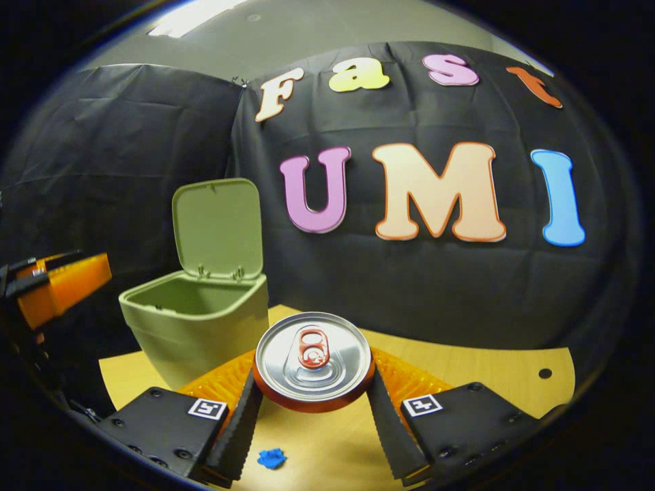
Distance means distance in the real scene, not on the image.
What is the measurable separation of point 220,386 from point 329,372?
0.192 ft

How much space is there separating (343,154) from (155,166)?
2.411 ft

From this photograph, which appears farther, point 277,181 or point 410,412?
point 277,181

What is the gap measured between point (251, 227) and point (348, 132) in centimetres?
52.1

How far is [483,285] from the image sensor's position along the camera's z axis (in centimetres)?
47.0

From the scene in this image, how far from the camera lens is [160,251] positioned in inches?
28.80

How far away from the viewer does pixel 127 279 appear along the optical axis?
598 millimetres

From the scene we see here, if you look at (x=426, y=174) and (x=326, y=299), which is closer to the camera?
(x=426, y=174)

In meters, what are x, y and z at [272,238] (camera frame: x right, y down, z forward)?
(-0.206, -0.034, 0.836)

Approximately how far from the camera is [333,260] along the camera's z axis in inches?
28.14

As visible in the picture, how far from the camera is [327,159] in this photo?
685 millimetres

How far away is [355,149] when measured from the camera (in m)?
0.635

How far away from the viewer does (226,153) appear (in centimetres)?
94.7

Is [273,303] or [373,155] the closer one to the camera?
[373,155]

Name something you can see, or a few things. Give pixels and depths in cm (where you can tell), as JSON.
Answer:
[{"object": "bin", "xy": [195, 326], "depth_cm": 16.3}, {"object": "can", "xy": [313, 361], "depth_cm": 10.3}, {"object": "blue paper ball", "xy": [271, 457]}, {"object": "table", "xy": [478, 372], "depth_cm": 35.5}]

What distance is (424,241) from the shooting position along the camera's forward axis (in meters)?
0.554

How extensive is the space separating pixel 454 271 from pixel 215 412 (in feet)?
1.943

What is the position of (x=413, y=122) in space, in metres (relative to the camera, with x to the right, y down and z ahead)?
(0.256, -0.414, 0.534)
